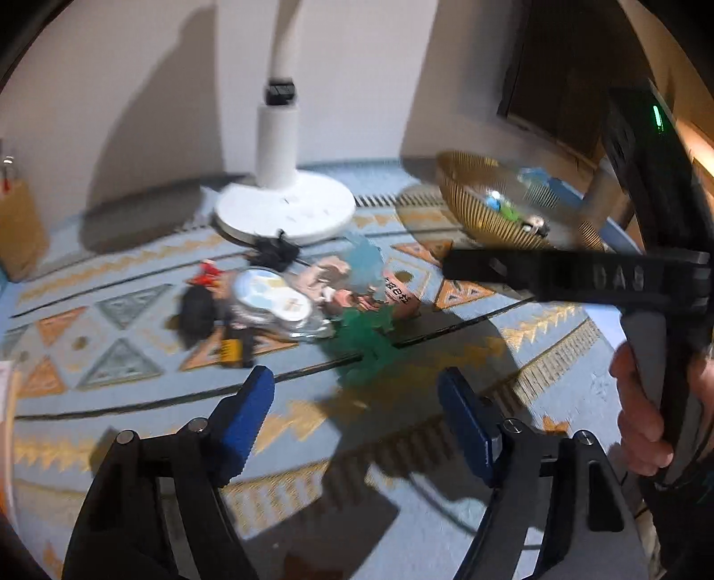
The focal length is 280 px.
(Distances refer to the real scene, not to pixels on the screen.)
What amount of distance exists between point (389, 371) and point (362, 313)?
4.6 centimetres

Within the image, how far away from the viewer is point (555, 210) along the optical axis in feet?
1.167

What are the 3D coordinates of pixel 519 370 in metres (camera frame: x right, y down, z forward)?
(0.137, 0.060, 0.192)

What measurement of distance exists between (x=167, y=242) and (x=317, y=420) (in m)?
0.232

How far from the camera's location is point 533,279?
0.314ft

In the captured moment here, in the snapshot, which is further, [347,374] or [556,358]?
[556,358]

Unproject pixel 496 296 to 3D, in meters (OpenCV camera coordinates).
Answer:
(0.144, -0.001, 0.250)

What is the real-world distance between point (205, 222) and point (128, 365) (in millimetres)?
178

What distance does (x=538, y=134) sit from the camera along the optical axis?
0.321 meters

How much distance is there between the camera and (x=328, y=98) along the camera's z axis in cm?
29.7

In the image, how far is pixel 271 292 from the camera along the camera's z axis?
0.592 feet

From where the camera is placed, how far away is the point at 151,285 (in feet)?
0.635

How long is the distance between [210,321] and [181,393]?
5.2cm

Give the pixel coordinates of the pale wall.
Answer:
[134, 89]

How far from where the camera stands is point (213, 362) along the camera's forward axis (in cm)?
16.1

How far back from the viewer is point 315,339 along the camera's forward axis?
188 mm

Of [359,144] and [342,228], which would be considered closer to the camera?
[342,228]

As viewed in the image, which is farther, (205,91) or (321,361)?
(205,91)

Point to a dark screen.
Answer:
(558,80)
